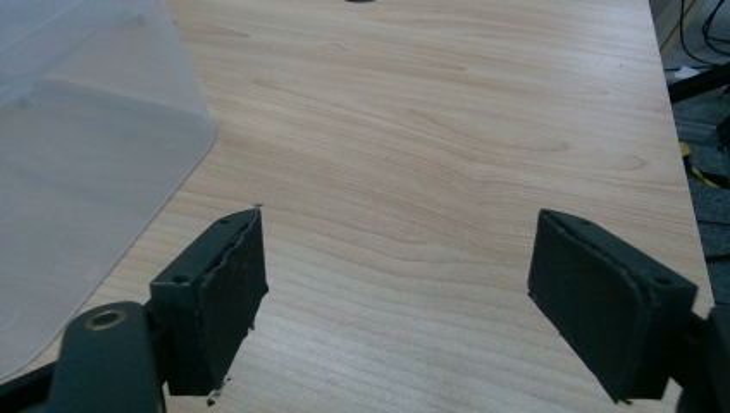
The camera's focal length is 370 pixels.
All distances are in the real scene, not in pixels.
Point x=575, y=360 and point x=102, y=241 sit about 21.5 centimeters from each other.
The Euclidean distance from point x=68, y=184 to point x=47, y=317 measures 5.9 centimeters.
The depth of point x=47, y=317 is 15.9 centimeters.
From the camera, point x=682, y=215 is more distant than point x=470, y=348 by 3.6 centimeters.
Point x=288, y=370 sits 15.2 centimeters from the camera.
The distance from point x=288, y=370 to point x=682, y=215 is 20.9 centimeters.
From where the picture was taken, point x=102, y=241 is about 17.3 centimeters away.
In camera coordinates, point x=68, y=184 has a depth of 15.1 centimeters.
